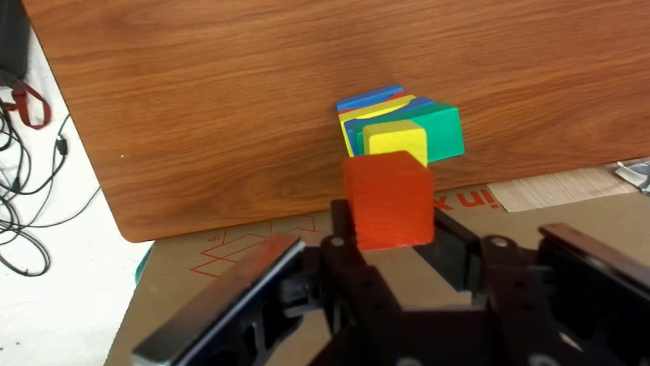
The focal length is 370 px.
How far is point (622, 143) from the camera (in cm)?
37.7
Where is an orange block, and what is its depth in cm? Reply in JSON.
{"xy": [389, 181], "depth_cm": 13.9}
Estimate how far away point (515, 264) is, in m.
0.116
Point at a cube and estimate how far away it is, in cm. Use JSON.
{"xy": [400, 135], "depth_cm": 19.8}
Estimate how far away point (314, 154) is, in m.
0.378
